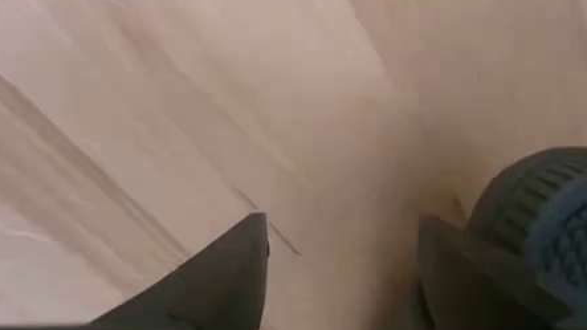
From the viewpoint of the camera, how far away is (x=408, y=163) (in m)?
0.18

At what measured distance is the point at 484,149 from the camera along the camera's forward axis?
191 mm

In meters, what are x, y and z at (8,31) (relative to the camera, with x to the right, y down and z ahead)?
(-0.075, -0.035, 0.115)

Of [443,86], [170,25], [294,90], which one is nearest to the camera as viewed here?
[170,25]

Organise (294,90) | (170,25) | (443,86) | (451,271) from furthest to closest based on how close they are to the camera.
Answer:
(443,86) > (294,90) > (170,25) > (451,271)

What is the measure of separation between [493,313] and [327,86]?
0.336 feet

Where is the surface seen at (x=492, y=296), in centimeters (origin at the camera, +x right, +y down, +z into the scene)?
(3.2, 2.1, 6.8)

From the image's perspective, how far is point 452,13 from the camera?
16.4 cm

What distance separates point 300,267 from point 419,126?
0.07 m

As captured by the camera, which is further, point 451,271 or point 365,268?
point 365,268

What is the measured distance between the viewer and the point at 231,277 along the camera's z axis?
7.3 centimetres

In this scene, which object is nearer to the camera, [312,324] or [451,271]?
[451,271]

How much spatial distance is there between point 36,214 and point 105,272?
29mm

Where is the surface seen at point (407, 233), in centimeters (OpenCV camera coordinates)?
(5.1, 3.0, 19.0)

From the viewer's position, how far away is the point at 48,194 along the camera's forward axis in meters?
0.13

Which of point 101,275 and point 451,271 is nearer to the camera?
point 451,271

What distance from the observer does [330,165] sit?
0.16 metres

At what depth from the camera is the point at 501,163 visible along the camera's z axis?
19.9cm

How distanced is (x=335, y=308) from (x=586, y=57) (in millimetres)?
166

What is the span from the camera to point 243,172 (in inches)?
5.99

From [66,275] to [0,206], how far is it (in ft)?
0.10

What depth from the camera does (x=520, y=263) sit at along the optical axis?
75 mm
